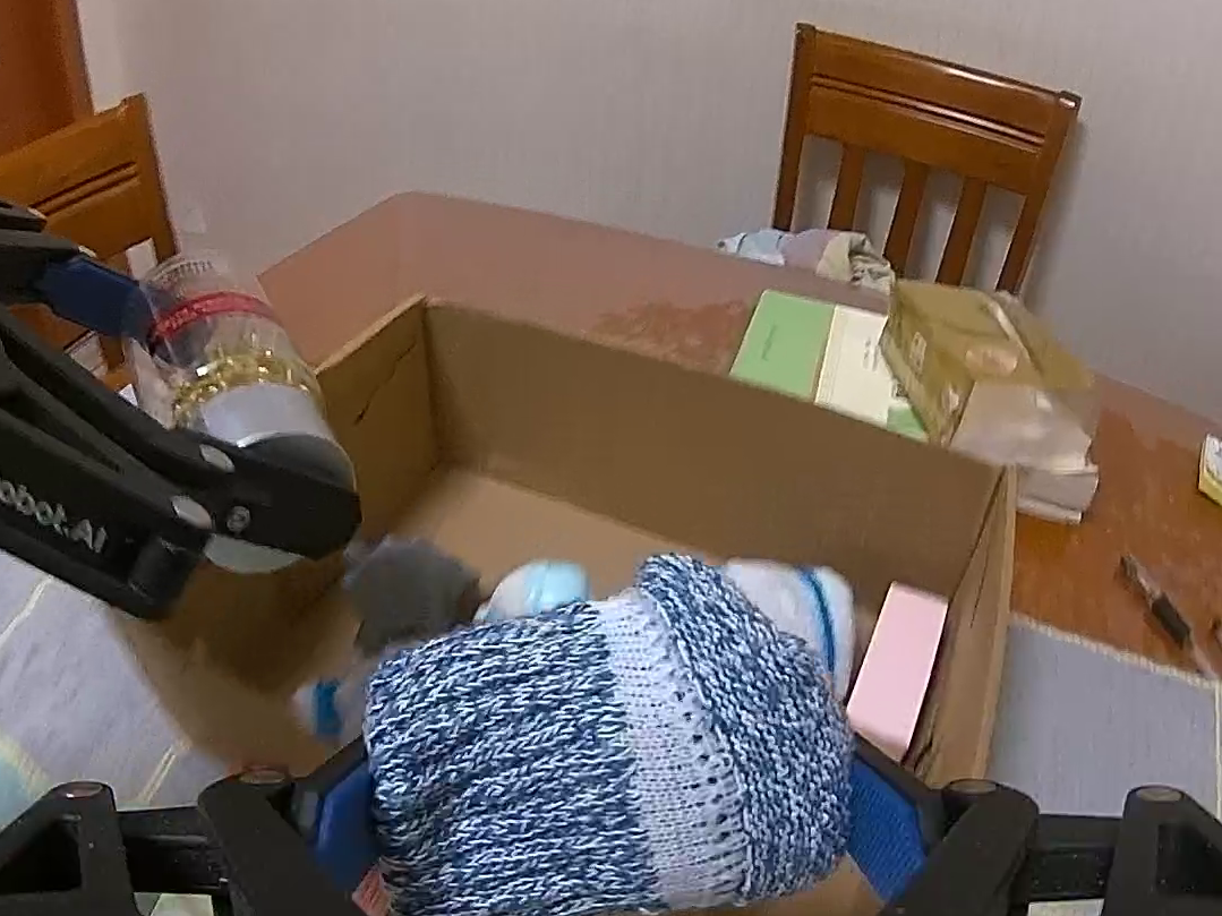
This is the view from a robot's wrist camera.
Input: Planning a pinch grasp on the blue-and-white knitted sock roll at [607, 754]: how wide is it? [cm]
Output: 4.5 cm
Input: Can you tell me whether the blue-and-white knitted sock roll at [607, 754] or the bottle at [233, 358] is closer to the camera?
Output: the blue-and-white knitted sock roll
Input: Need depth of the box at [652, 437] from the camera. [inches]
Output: 15.3 in
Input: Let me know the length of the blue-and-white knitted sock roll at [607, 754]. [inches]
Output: 2.7 in
